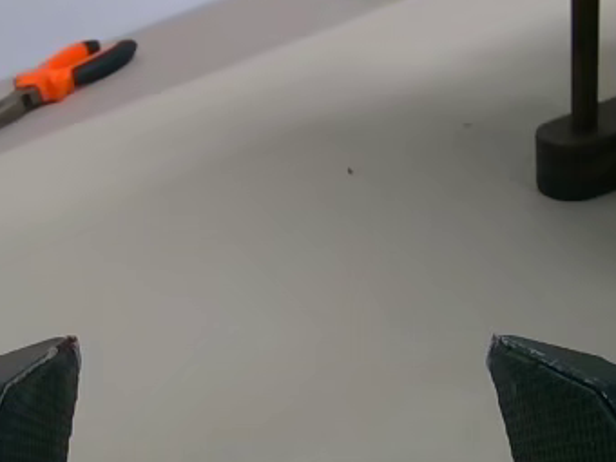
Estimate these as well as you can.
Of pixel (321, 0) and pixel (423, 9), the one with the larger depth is pixel (321, 0).
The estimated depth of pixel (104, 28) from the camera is 587mm.
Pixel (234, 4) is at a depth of 597mm.
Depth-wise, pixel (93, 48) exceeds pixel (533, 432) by 439mm.
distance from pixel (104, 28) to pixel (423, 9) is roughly 272mm
